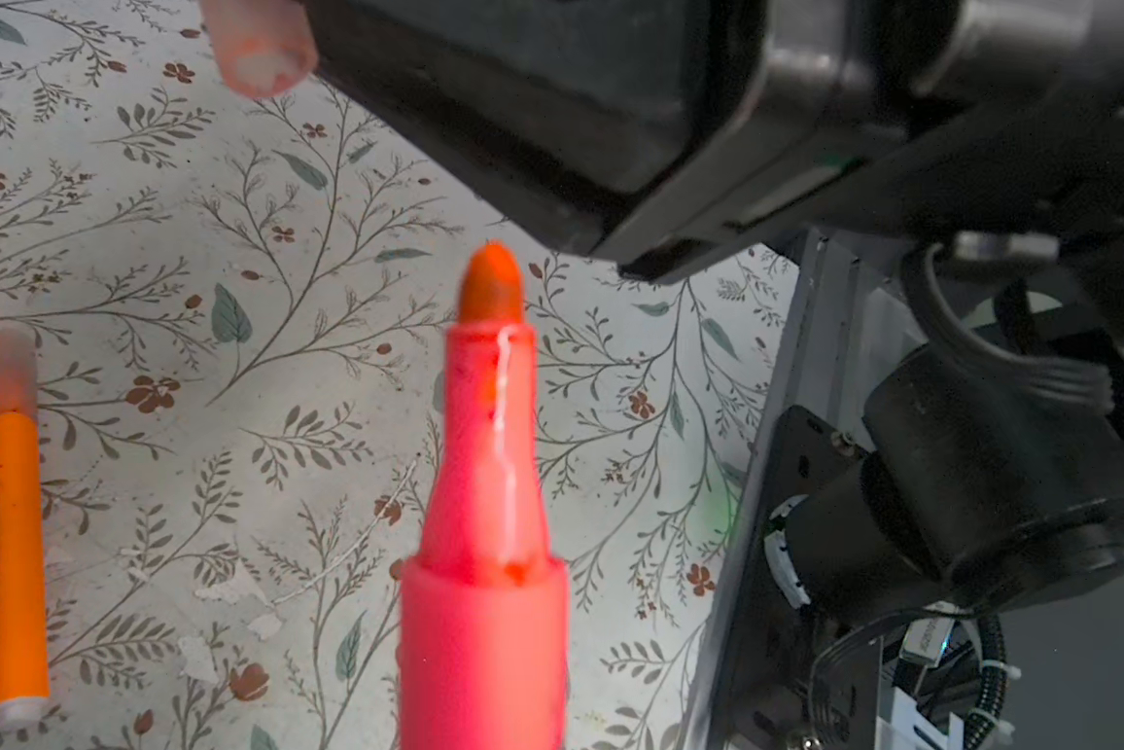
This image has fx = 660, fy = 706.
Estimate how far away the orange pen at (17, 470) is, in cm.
23.0
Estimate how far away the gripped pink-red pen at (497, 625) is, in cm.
5.6
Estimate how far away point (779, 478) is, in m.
0.349
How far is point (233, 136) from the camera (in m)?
0.360
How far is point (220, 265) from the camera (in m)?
0.311
